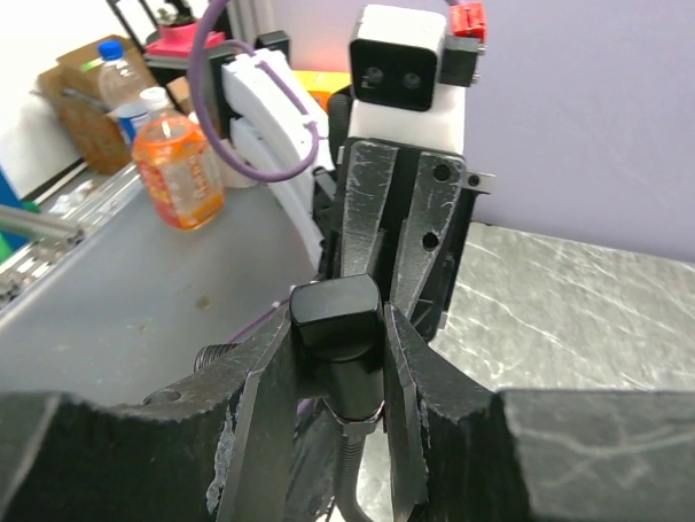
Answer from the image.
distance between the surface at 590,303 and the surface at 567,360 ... 102 millimetres.
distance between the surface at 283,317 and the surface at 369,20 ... 143 millimetres.
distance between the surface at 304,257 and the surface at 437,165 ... 451 millimetres.
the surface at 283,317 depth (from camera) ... 132 millimetres.
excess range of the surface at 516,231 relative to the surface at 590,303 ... 108 millimetres.
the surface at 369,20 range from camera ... 199 millimetres.
